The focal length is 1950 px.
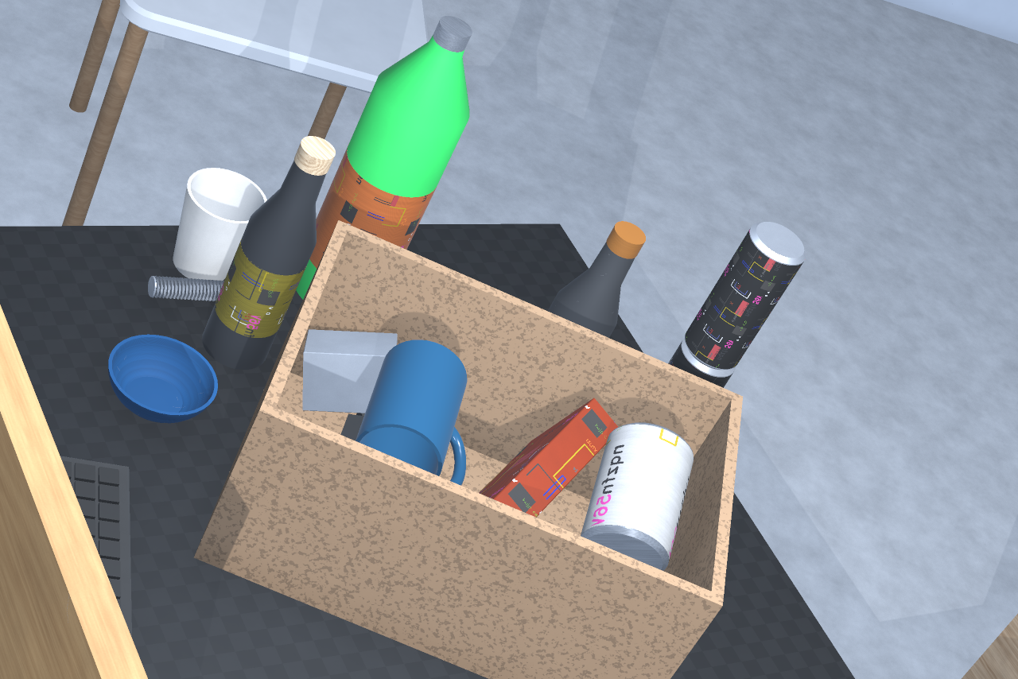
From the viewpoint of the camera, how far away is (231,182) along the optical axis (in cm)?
177.8

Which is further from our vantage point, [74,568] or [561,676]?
[561,676]

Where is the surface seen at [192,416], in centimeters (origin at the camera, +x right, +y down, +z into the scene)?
(-26.2, 6.4, 161.2)

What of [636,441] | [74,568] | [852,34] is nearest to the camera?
[74,568]

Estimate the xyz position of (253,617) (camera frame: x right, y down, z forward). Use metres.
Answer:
(-0.199, 0.216, 1.516)

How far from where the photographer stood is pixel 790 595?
1.786 metres

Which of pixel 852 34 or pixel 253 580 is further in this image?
pixel 852 34

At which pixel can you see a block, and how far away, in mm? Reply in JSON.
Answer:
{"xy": [342, 369], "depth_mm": 1647}

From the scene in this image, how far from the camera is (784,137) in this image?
3.961 metres

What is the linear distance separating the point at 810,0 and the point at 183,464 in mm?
3160

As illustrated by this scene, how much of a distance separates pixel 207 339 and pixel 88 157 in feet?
3.531

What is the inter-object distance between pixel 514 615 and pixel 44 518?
696mm

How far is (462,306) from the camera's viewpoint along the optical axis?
5.450ft

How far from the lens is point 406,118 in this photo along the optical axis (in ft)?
5.498

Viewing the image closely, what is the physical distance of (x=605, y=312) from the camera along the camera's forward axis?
1.718 metres

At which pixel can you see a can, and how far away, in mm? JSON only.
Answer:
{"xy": [744, 295], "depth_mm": 1643}

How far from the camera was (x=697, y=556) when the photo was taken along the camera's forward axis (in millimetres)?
1565

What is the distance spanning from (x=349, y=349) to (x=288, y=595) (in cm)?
22.5

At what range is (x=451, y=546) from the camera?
148.6cm
